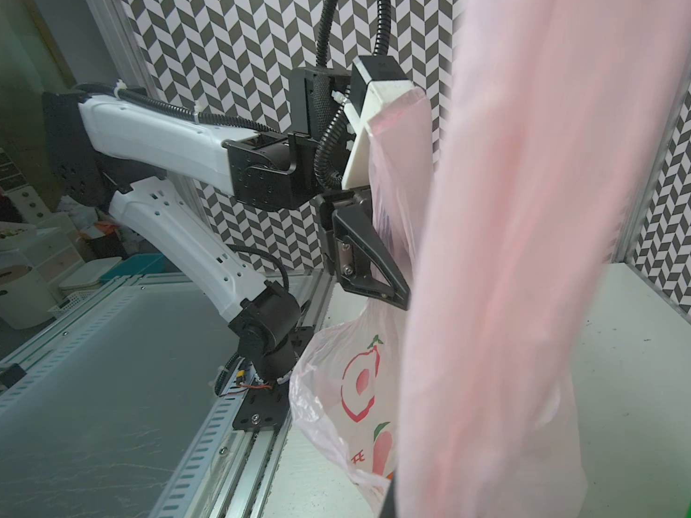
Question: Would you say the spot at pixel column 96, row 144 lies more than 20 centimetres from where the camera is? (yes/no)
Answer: yes

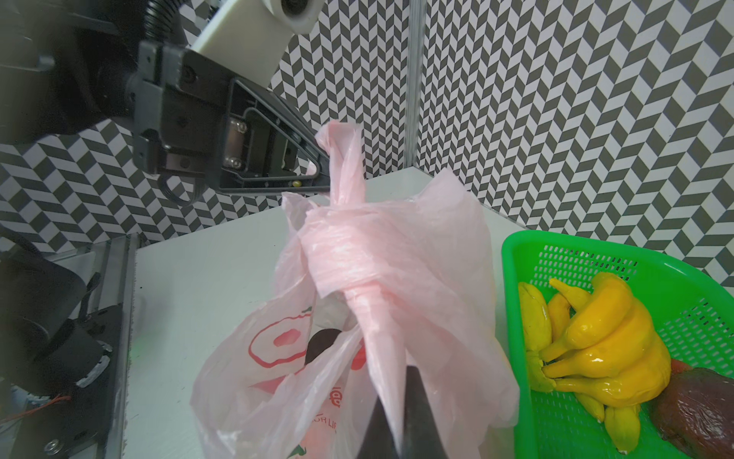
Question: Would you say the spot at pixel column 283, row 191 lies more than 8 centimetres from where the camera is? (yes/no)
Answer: yes

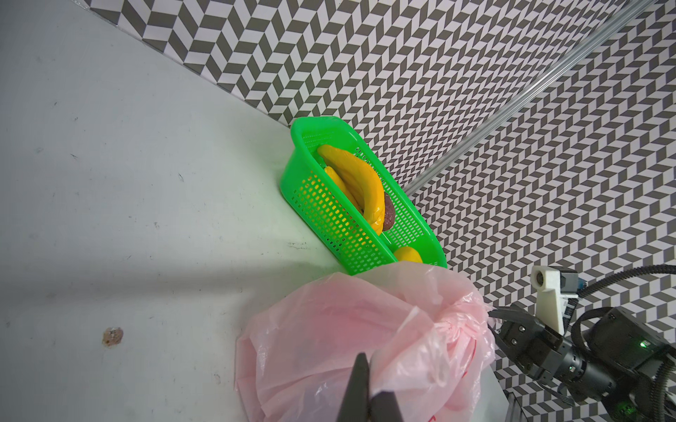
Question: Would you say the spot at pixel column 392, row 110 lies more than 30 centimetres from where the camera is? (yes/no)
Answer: yes

